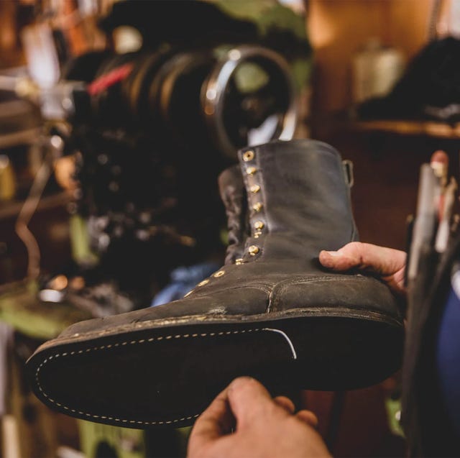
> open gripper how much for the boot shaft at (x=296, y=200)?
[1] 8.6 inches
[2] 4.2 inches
2
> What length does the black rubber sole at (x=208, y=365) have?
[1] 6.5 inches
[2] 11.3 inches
2
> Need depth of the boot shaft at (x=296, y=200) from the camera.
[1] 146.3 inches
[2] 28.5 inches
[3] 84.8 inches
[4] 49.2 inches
2
